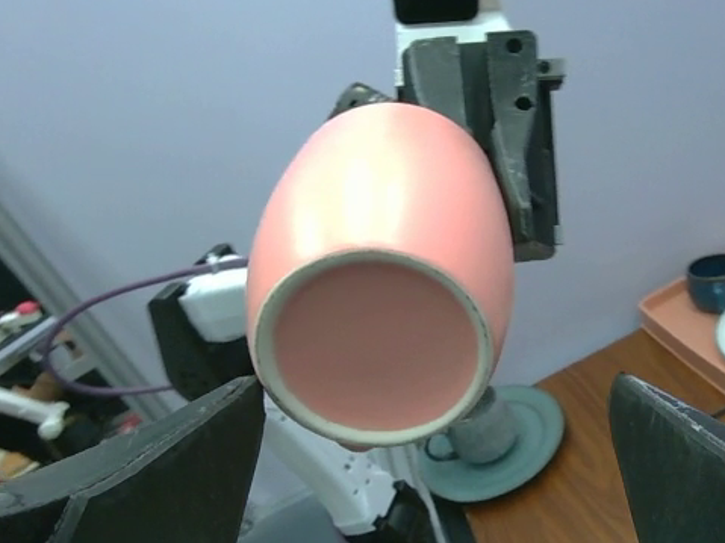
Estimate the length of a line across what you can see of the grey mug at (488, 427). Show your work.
Physical span ≈ 10.8 cm
Endpoints: (452, 459), (510, 410)
Span in pixels = √((510 - 452)² + (459 - 410)²) = 76 px
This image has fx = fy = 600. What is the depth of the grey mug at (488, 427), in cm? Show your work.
Distance = focal length × physical span / span in pixels = 600 × 10.8 / 76 = 85.3 cm
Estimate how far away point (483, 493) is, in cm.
76.7
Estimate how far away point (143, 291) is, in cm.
76.9
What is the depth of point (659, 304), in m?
0.929
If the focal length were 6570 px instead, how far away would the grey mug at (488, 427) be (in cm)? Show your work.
Distance = focal length × physical span / span in pixels = 6570 × 10.8 / 76 = 933.6 cm
